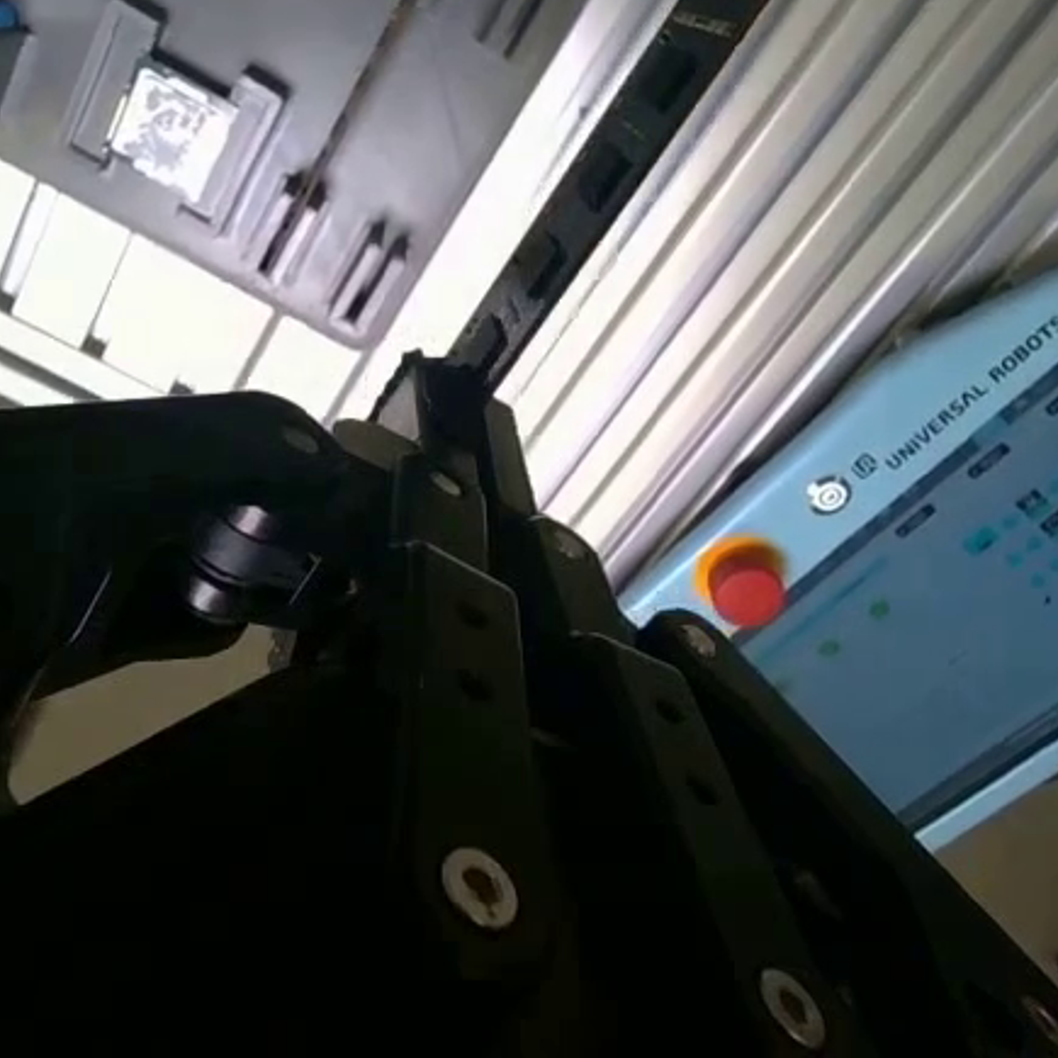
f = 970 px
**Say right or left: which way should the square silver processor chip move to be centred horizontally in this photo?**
right

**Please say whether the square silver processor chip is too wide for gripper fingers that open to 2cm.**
yes

